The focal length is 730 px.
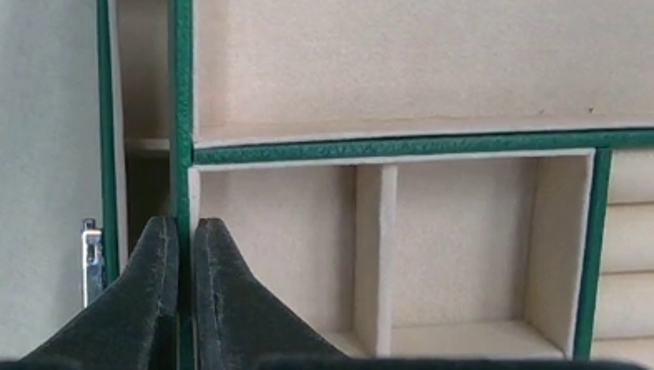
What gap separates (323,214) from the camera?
165 millimetres

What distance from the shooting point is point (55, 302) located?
23.7cm

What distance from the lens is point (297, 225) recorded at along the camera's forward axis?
0.539ft

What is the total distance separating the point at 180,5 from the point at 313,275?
7.0 cm

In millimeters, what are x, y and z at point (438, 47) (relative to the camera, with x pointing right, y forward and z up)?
(23, 161, 30)

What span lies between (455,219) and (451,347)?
29 millimetres

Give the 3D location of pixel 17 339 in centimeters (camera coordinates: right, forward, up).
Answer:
(-10.5, 23.3, -5.3)

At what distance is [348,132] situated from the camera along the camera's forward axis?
0.143m

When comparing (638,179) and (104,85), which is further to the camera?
(104,85)

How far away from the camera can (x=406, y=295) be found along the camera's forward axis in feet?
0.571

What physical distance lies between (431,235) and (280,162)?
1.93 inches

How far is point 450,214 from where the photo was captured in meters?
0.171

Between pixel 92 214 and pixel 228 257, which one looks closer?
pixel 228 257

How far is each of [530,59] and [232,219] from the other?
7.4 cm

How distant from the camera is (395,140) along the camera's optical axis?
145 mm

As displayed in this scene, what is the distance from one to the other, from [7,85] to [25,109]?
1.0 centimetres

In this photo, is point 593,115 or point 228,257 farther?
point 593,115

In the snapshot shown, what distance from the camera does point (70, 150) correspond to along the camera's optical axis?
24.1cm

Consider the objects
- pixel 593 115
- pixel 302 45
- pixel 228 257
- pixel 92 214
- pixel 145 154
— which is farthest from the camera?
pixel 92 214

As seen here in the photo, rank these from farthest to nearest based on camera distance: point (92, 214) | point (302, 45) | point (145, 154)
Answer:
point (92, 214), point (145, 154), point (302, 45)

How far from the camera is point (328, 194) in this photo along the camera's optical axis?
6.47 inches

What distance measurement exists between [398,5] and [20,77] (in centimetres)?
14.4

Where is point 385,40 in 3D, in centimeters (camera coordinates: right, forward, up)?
(1.2, 15.7, 3.1)
